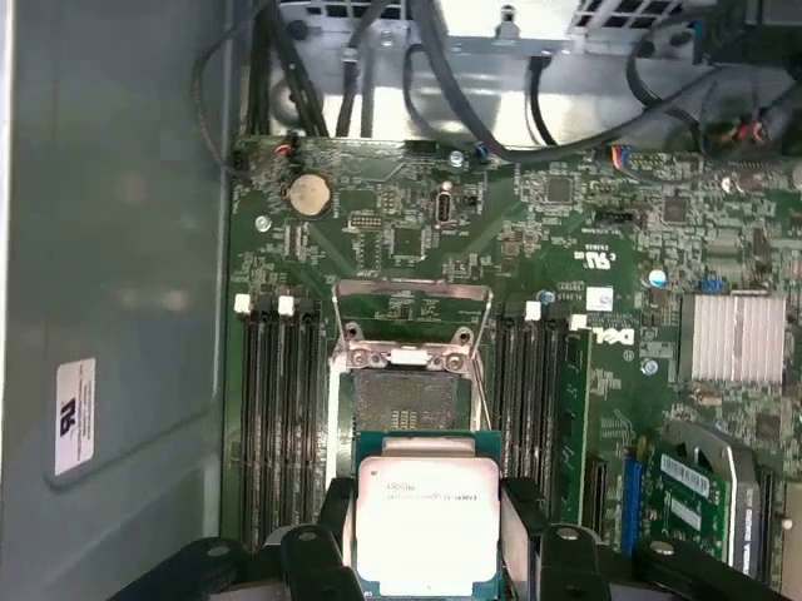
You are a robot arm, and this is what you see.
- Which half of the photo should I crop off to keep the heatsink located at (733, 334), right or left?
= left
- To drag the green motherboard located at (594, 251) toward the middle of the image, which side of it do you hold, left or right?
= left
